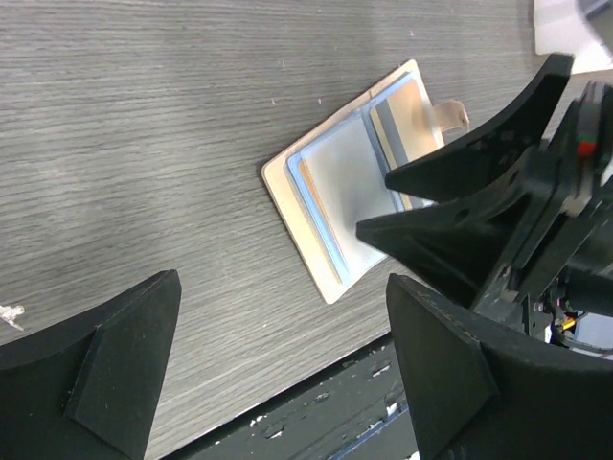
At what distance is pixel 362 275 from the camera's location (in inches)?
11.59

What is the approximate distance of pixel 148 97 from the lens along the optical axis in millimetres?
193

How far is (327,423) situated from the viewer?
0.285 metres

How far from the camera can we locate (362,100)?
0.903 feet

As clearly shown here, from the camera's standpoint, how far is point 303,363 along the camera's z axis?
26.7 cm

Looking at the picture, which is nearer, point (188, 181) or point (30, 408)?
point (30, 408)

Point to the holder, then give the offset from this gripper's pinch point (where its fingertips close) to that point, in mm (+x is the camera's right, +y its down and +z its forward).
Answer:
(343, 181), offset (33, -49, 115)

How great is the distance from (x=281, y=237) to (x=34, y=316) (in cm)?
13.1

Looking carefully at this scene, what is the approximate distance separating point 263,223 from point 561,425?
7.60 inches

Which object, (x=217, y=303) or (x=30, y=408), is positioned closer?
(x=30, y=408)

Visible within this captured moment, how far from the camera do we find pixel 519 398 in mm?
67

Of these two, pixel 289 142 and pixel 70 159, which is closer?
pixel 70 159

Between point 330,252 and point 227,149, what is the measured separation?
3.71 inches

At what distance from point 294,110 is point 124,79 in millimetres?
97

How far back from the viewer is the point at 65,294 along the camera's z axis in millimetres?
178

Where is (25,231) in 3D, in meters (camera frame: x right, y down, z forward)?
(-0.118, 0.001, 0.167)

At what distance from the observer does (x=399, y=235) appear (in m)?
0.234

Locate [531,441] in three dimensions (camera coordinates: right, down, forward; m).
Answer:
(0.035, 0.033, 0.065)
